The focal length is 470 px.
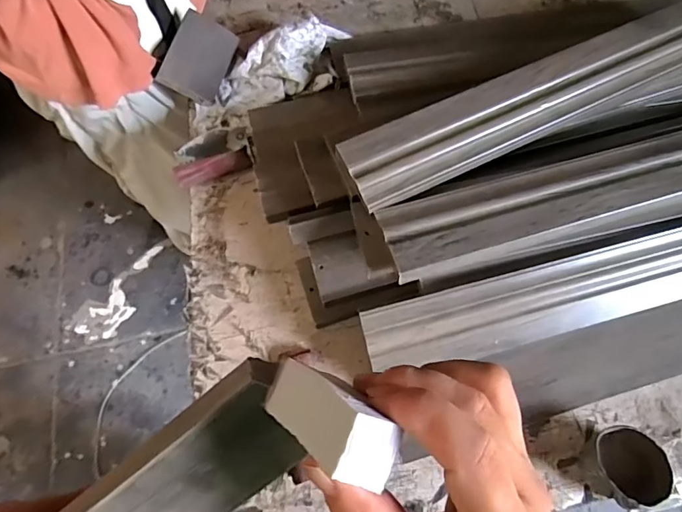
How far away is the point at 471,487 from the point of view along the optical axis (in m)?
0.157

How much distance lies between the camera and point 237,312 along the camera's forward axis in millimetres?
519

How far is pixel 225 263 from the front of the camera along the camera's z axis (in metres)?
0.544

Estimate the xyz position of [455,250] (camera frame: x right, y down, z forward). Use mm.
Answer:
(103, -5, 416)

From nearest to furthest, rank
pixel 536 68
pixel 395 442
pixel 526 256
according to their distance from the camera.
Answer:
1. pixel 395 442
2. pixel 526 256
3. pixel 536 68

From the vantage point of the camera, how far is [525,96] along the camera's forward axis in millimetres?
468

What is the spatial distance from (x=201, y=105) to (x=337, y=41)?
201 mm

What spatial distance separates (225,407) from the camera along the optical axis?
0.219 metres

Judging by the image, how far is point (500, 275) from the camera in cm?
44.6

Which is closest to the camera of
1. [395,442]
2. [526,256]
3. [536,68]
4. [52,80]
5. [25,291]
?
[395,442]

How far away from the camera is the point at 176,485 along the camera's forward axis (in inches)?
9.81

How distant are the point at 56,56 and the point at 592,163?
1.907 ft

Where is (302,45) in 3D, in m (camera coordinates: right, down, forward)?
(-0.047, -0.271, 0.605)

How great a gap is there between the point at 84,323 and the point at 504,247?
4.020 feet

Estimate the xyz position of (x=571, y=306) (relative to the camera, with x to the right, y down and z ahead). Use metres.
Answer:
(0.233, 0.051, 0.459)

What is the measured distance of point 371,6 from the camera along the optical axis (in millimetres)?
688

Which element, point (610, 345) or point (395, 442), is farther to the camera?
point (610, 345)

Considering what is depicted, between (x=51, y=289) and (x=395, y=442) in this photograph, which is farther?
(x=51, y=289)

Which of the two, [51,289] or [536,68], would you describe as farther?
[51,289]

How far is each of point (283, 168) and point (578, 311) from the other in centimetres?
34.1

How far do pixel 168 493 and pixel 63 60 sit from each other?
19.39 inches

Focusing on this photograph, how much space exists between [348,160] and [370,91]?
0.441 ft

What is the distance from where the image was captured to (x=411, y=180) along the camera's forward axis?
0.447 m
